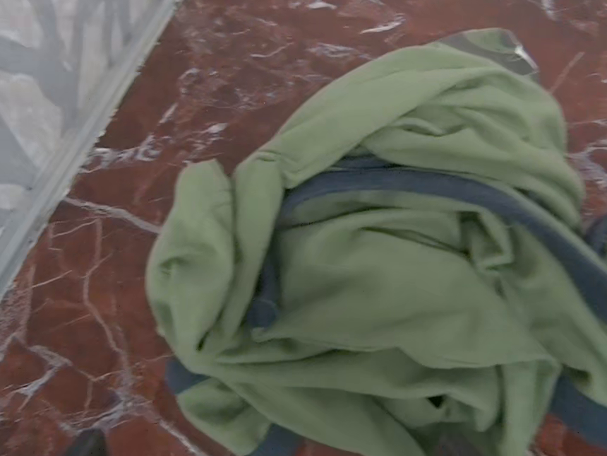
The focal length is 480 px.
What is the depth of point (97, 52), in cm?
45.7
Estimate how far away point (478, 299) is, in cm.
19.7
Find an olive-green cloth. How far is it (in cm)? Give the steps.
Pixel: (396, 280)
Opposite edges: (197, 430), (581, 206)
Apparent size = √((581 - 197)² + (430 - 206)²) = 445 px
Actual size ≈ 19.9 cm
Depth = focal length · actual size / apparent size = 480 · 19.9 / 445 = 21.5 cm
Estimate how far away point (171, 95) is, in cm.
37.0
